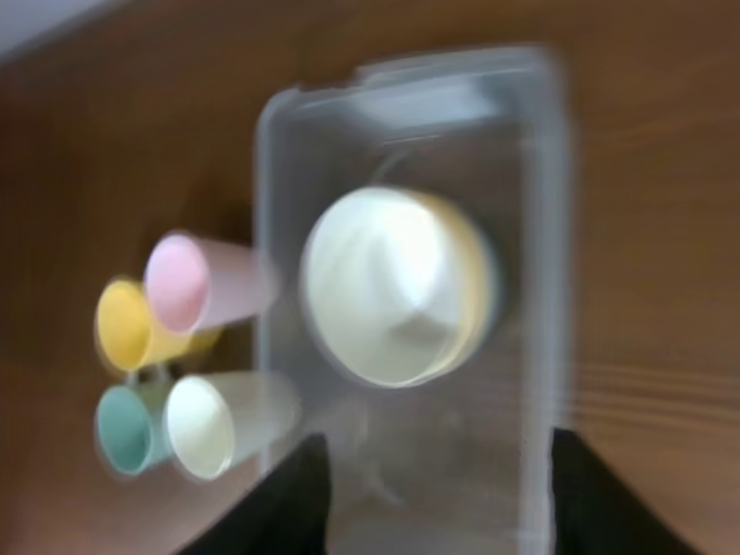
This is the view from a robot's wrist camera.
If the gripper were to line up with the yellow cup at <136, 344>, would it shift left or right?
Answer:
Left.
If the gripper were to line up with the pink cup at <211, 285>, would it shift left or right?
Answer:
Left.
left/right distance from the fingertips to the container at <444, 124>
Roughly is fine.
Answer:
Right 1 cm.
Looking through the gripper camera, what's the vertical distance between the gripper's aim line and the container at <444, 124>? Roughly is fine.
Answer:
Up 2 cm.
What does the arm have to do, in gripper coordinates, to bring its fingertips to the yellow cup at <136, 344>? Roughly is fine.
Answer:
Left 26 cm; down 17 cm; forward 31 cm.
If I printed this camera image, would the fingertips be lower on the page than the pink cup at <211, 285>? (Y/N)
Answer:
Y.
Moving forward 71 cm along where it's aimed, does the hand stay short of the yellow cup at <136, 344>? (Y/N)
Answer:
N.
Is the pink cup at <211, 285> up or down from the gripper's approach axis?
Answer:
Down.
